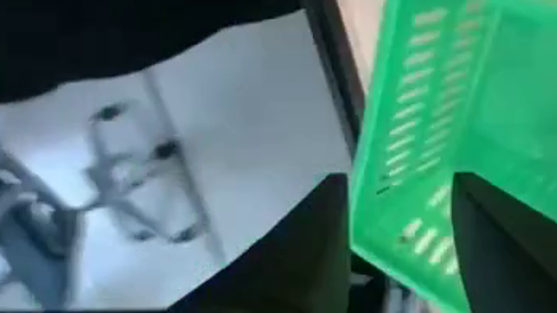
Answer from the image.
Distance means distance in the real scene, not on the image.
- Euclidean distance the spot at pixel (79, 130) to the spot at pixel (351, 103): 219.7 centimetres.
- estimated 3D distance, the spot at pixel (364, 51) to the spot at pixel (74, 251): 191.9 centimetres.
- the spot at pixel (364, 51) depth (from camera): 22.3 centimetres.
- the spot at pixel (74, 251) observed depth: 195.8 centimetres.
